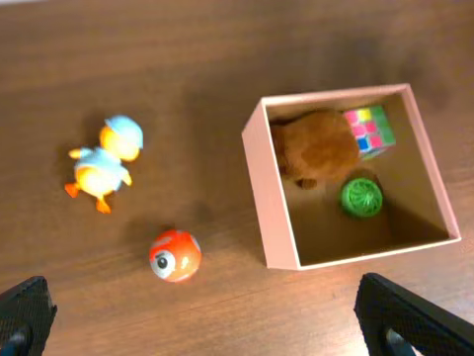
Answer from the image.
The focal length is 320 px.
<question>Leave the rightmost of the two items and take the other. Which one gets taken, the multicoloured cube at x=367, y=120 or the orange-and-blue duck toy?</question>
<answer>the orange-and-blue duck toy</answer>
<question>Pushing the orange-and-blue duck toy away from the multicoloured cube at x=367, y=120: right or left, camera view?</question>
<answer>left</answer>
